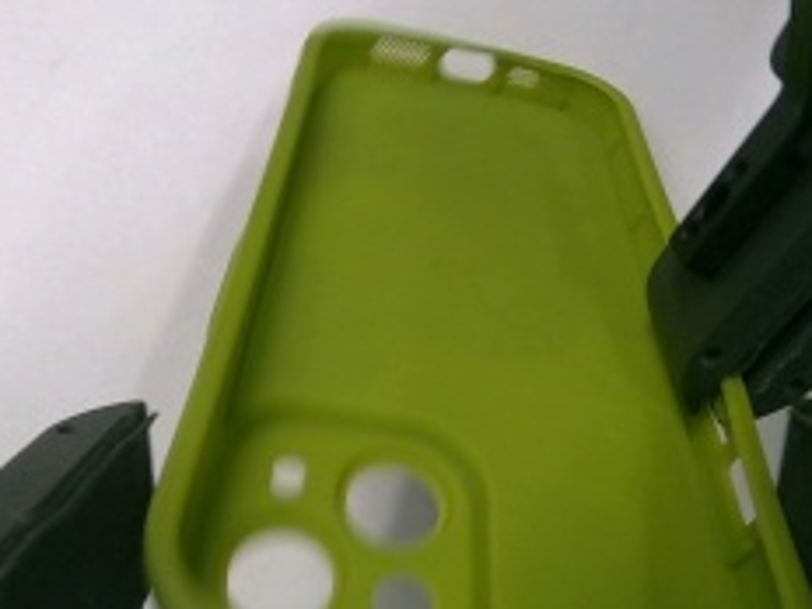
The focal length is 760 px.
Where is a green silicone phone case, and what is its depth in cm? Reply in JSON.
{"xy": [579, 596], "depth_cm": 8.4}
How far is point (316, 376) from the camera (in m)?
0.101
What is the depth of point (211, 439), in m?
0.088
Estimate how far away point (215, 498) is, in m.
0.089
